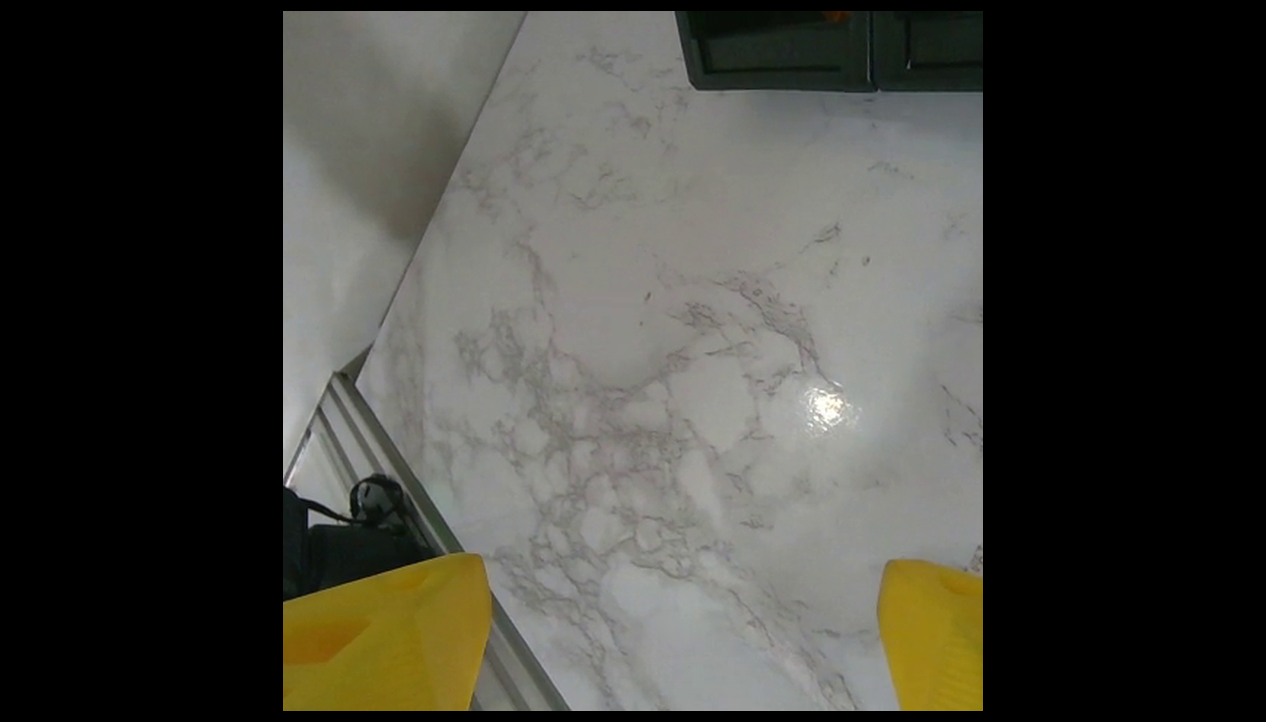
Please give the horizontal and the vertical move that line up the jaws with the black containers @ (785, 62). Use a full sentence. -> Before approaching the black containers @ (785, 62), the arm must first move 4.7 centimeters right and 9.0 centimeters up.
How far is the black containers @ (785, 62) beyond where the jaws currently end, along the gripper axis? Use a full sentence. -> For the fingertips to be even with the black containers @ (785, 62), the arm must advance 24.2 centimeters.
